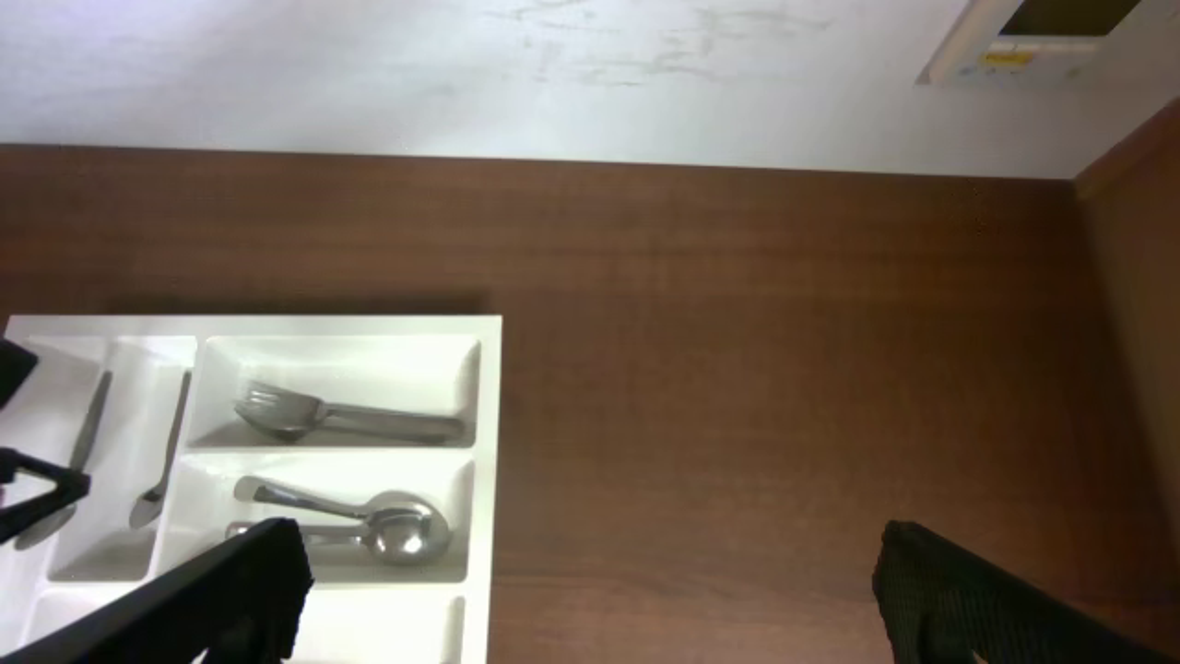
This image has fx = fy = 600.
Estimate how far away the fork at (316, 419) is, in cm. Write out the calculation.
Actual size ≈ 18.9 cm
Opposite edges: (235, 404), (441, 443)
Size in the image = sqrt((441 - 235)^2 + (443 - 404)^2) = 210 px
Depth = focal length * actual size / size in the image = 600 * 18.9 / 210 = 54.0 cm
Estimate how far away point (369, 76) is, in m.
0.544
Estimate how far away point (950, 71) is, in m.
0.500
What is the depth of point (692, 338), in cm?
57.3
